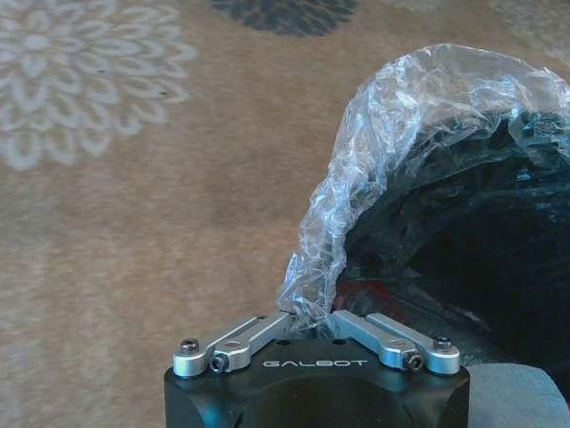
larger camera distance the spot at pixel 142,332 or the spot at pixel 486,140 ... The spot at pixel 142,332.
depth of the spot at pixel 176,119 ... 22 inches.
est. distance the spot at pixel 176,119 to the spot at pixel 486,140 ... 18 inches.
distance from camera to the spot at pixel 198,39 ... 25 inches.
